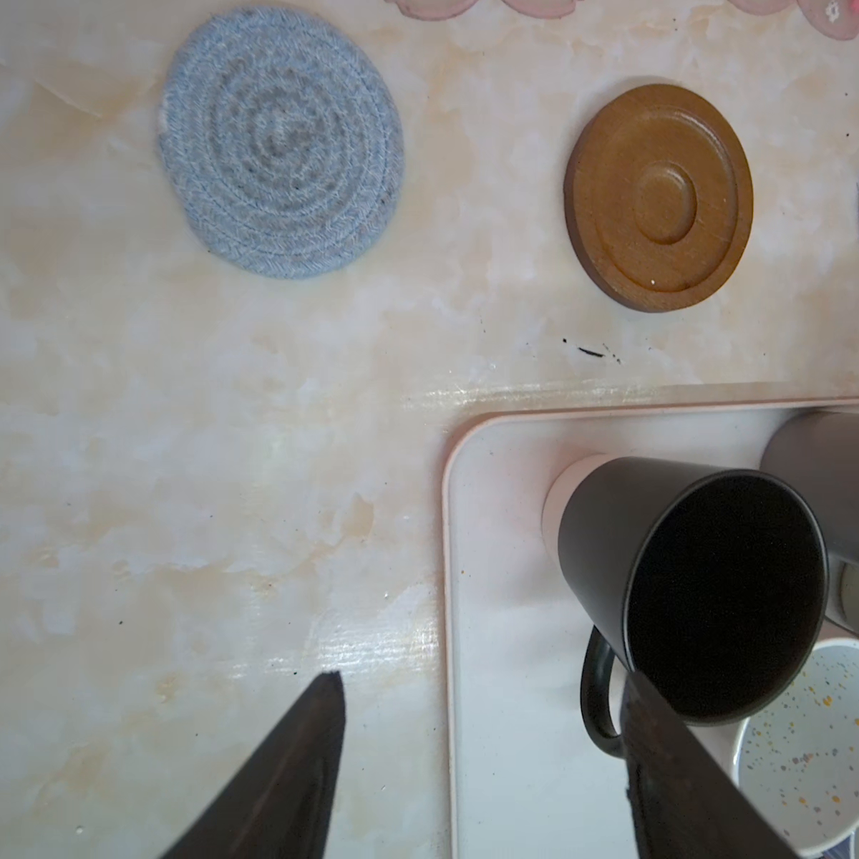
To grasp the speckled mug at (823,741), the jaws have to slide right.
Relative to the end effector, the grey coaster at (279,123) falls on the left.
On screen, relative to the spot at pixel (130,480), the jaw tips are lower.
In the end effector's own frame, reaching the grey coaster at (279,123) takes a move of 0.088 m left, 0.103 m up and 0.188 m forward.
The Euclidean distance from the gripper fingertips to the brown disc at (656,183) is 0.257 m.
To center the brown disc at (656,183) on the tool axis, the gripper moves 0.099 m right and 0.078 m up.
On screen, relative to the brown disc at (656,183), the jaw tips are lower.
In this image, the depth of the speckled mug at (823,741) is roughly 0.237 m.
